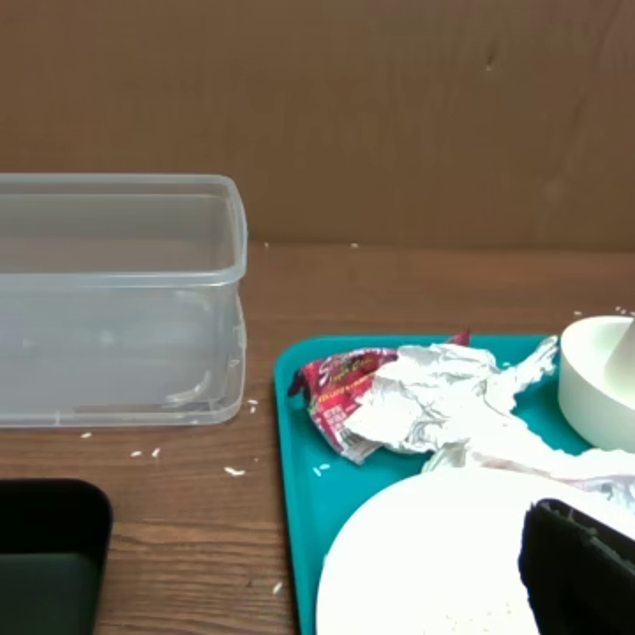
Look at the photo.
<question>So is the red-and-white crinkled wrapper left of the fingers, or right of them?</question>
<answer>It's right for the red-and-white crinkled wrapper.</answer>
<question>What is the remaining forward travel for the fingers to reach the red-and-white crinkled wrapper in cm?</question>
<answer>Still 23.6 cm.</answer>
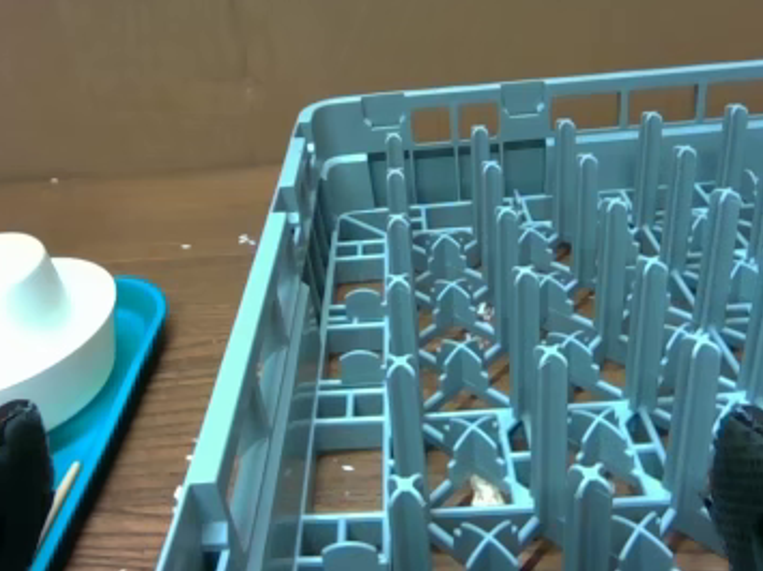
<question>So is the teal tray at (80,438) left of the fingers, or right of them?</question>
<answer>It's left for the teal tray.</answer>
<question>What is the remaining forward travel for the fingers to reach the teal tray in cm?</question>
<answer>Still 19.0 cm.</answer>
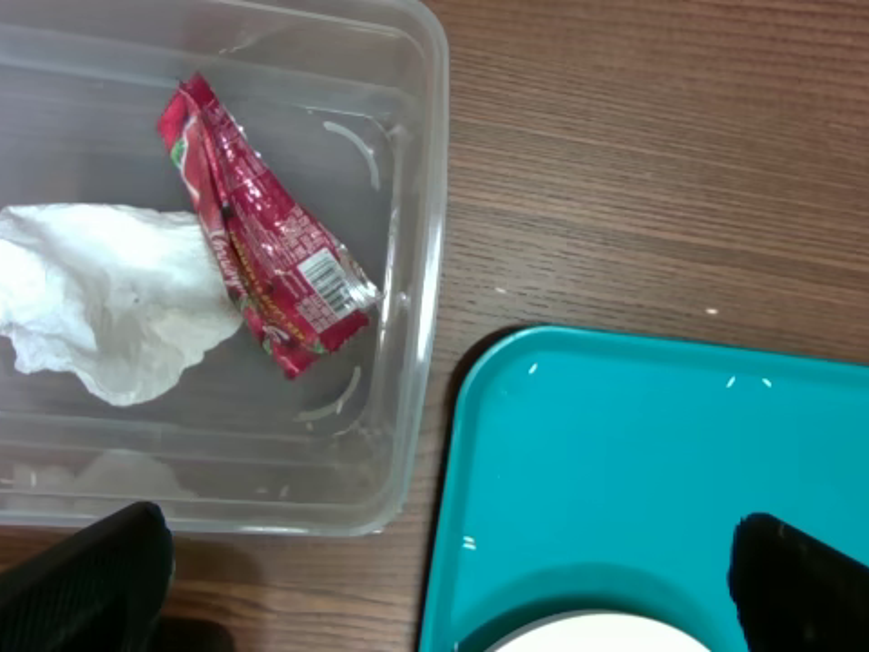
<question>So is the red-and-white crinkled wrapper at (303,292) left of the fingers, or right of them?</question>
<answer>It's left for the red-and-white crinkled wrapper.</answer>
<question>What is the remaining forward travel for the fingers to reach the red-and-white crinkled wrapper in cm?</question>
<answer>Still 18.7 cm.</answer>
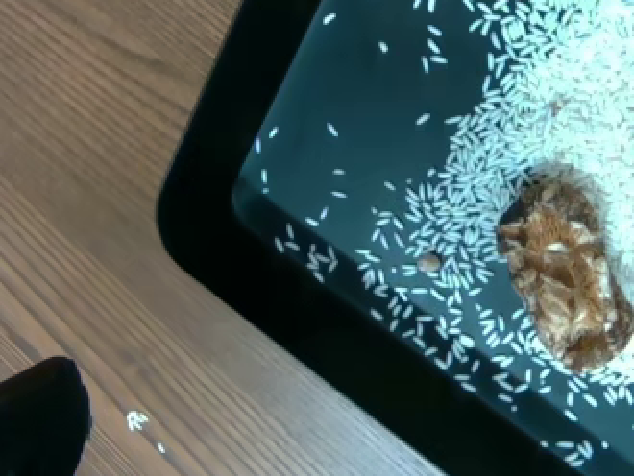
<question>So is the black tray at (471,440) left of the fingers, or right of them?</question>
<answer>It's right for the black tray.</answer>
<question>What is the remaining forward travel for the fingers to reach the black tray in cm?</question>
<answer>Still 11.0 cm.</answer>
